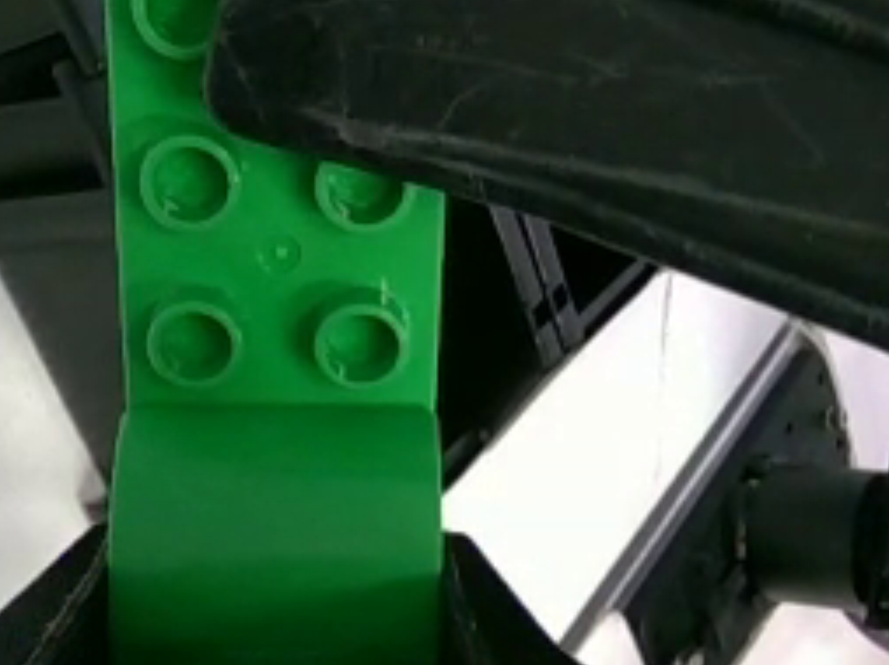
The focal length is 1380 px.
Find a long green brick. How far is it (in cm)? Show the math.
Pixel: (274, 561)
Opposite edges: (122, 438), (437, 435)
Span in the image = √((437 − 122)² + (438 − 435)²) = 315 px
Real span ≈ 3.0 cm
Distance = focal length × real span ÷ span in the image = 1380 × 3.0 ÷ 315 = 13.1 cm
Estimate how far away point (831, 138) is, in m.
0.112
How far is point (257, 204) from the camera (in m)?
0.126
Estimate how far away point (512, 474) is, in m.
0.505
